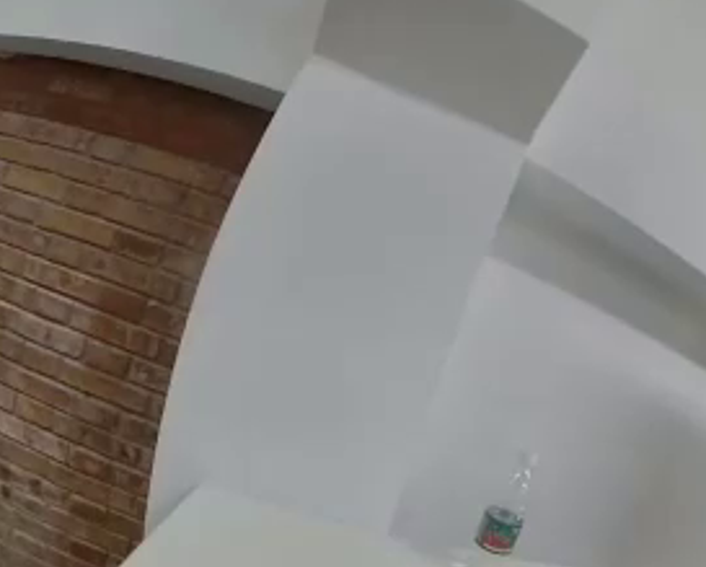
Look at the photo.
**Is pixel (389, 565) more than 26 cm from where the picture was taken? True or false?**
true

